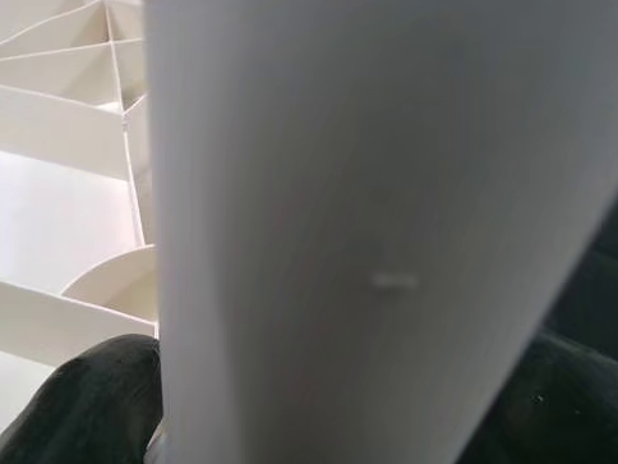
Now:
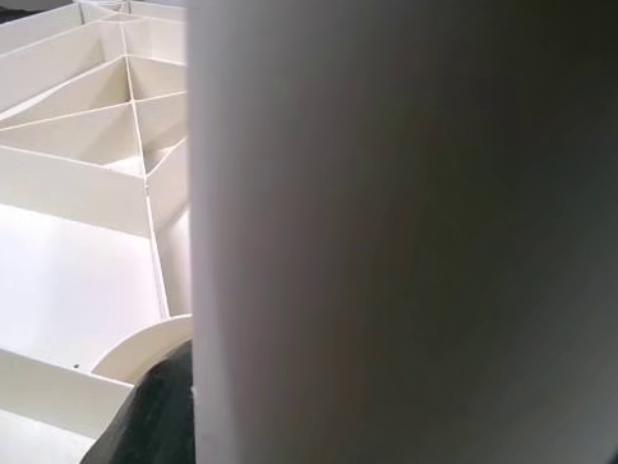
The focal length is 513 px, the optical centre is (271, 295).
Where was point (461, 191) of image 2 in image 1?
out of view
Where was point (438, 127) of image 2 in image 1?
out of view
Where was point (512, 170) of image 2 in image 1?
out of view
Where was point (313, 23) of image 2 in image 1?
out of view
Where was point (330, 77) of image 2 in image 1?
out of view
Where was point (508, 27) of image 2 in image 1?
out of view
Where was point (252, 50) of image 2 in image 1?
out of view
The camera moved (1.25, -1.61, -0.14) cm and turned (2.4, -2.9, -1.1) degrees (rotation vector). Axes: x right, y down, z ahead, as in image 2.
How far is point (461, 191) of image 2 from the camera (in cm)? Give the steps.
Same point in image 1: out of view, so can't triangulate
Depth ≈ 4.3 cm
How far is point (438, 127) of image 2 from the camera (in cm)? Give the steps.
Same point in image 1: out of view, so can't triangulate
Depth ≈ 4.2 cm
